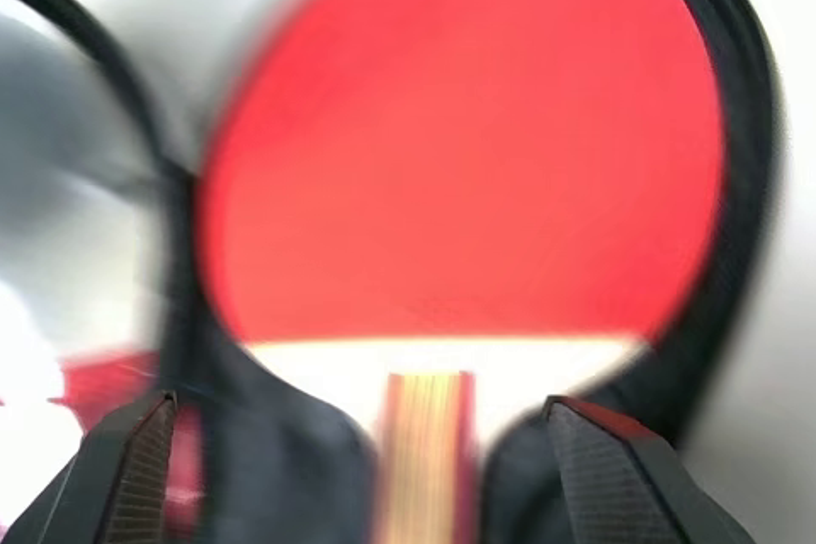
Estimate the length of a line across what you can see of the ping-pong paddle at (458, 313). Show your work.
Actual size ≈ 14.3 cm
Endpoints: (216, 313), (674, 313)
Apparent size = 674 - 216 = 458 px
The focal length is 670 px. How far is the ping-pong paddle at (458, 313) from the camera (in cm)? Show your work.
Distance = focal length × actual size / apparent size = 670 × 14.3 / 458 = 20.9 cm
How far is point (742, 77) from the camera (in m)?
0.188
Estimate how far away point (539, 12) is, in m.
0.211
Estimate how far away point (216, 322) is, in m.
0.232
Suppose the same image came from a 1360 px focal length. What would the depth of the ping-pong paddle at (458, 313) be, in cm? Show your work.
Distance = focal length × actual size / apparent size = 1360 × 14.3 / 458 = 42.5 cm
